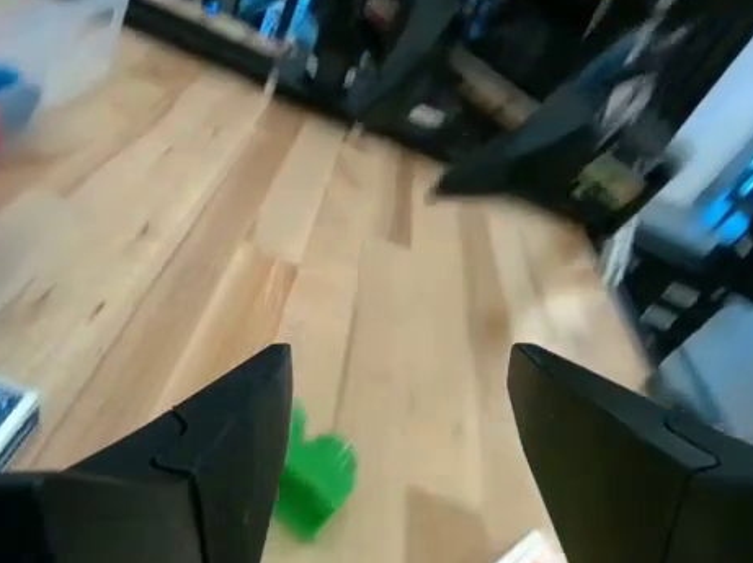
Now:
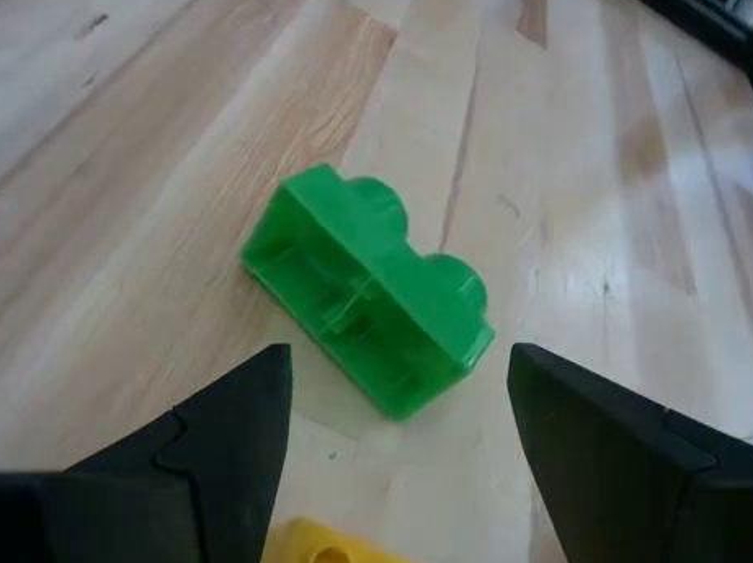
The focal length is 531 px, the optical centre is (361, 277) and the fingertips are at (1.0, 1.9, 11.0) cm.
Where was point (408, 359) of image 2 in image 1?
[312, 505]
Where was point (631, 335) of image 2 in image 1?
[478, 466]
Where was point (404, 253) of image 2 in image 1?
[300, 444]
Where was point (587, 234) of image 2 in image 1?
[444, 392]
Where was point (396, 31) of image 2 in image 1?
[297, 265]
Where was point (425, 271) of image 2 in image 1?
[316, 450]
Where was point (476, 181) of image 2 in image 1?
[360, 368]
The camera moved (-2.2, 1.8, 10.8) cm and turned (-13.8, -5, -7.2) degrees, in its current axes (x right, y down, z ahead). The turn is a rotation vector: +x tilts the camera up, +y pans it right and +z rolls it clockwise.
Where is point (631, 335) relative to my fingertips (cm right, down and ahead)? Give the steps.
In image 1: (478, 466)
Lens distortion: small
With the camera's turn undone = (478, 466) rotated by (13.8, 5, 7.2) degrees = (503, 349)
Disparity in x = 503 − 631 = -128 px
Pixels from centre = 503 − 361 = 142 px
Depth = (focal length × move right − pixels from centre × move ahead) ÷ disparity = (531 × (-2.2) − 142 × 10.8) ÷ (-128) = (-1168.2 − 1533.6) ÷ (-128) = -2701.8 ÷ (-128) = 21.1 cm
Right of the camera = (x − centre x) × depth ÷ focal length = (631 − 361) × 21.1 ÷ 531 = 10.7 cm
Down from the camera = (y − centre y) × depth ÷ focal length = (335 − 277) × 21.1 ÷ 531 = 2.3 cm
Offset = (right, down, depth) − fingertips = (10.7, 2.3, 21.1) − (1.0, 1.9, 11.0) = (9.7, 0.4, 10.1) cm
If I closed now, would that point be between the fingertips? no
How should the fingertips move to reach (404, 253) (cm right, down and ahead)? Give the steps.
In image 1: (300, 444)
Lens distortion: small
With the camera's turn undone = (300, 444) rotated by (13.8, 5, 7.2) degrees = (337, 305)
Disparity in x = 337 − 404 = -67 px
Pixels from centre = 337 − 361 = -24 px
Depth = (focal length × move right − pixels from centre × move ahead) ÷ disparity = (531 × (-2.2) − (-24) × 10.8) ÷ (-67) = (-1168.2 − (-259.2)) ÷ (-67) = -909 ÷ (-67) = 13.6 cm
Right of the camera = (x − centre x) × depth ÷ focal length = (404 − 361) × 13.6 ÷ 531 = 1.1 cm
Down from the camera = (y − centre y) × depth ÷ focal length = (253 − 277) × 13.6 ÷ 531 = -0.6 cm
Offset = (right, down, depth) − fingertips = (1.1, -0.6, 13.6) − (1.0, 1.9, 11.0) = (0.1, -2.5, 2.6) cm
If I closed now, would that point be between the fingertips? no
